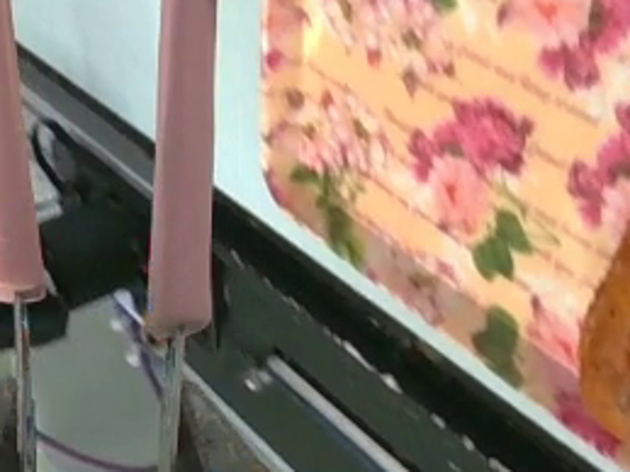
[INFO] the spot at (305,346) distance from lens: 55 cm
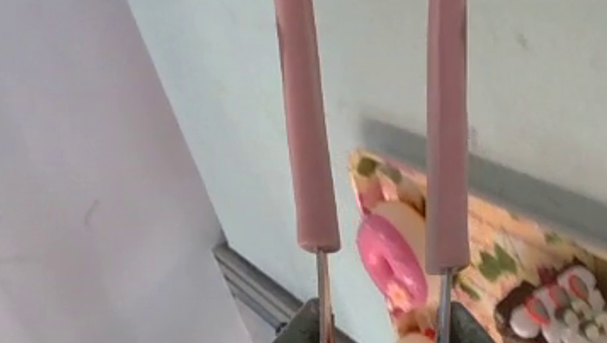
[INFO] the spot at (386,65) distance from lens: 40 cm
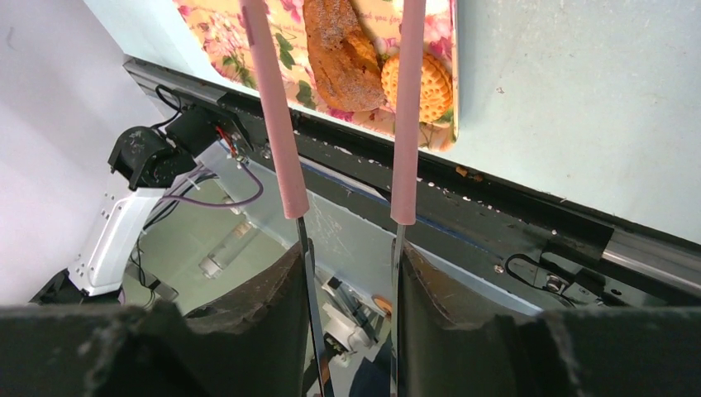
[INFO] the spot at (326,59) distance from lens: 23 cm
